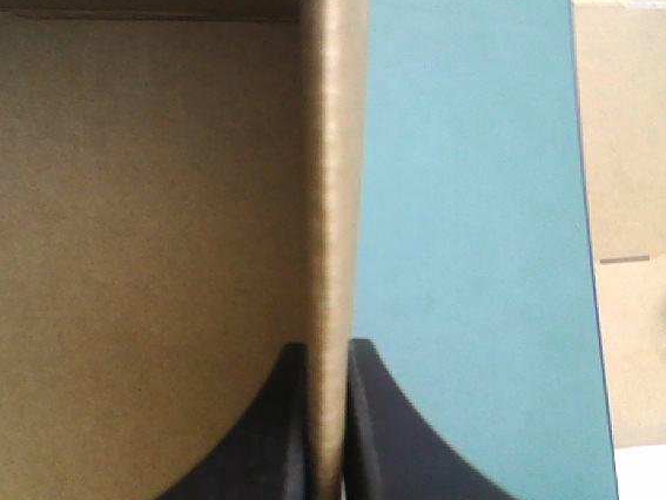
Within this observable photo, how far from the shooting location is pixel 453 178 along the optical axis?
0.401 m

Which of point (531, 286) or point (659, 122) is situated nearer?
point (531, 286)

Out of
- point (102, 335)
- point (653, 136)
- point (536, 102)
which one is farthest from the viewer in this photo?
point (653, 136)

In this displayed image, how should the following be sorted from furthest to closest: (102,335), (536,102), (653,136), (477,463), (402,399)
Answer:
(653,136), (536,102), (477,463), (102,335), (402,399)

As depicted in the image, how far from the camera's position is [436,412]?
368mm

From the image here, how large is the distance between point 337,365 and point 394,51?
1.190ft

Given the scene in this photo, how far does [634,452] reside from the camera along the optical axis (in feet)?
1.858

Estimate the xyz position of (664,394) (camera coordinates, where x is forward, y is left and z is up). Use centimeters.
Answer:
(59.0, -32.5, -14.2)

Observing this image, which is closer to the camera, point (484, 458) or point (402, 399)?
point (402, 399)

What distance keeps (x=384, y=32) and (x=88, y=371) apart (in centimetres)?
32.0

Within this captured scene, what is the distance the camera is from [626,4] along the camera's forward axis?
614 mm

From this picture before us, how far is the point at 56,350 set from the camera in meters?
0.178

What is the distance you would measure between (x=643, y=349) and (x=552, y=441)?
0.887 ft

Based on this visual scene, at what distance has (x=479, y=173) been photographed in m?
0.407

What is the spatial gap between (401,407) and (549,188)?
36.4 centimetres

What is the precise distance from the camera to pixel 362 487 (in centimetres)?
7.1

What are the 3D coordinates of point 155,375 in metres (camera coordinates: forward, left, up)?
(0.175, 0.053, -0.038)

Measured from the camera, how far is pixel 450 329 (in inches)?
14.97

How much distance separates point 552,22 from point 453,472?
1.484 ft

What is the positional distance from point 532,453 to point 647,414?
270 mm

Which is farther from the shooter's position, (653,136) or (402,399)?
(653,136)

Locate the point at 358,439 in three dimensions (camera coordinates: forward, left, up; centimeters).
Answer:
(8.4, -0.4, -2.7)

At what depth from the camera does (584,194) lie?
425 millimetres
